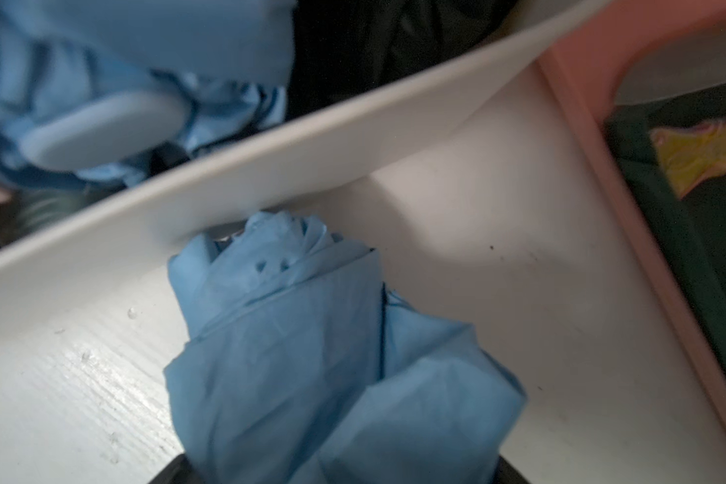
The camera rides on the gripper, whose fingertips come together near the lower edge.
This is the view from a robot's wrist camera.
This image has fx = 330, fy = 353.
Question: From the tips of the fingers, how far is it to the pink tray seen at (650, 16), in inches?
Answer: 7.7

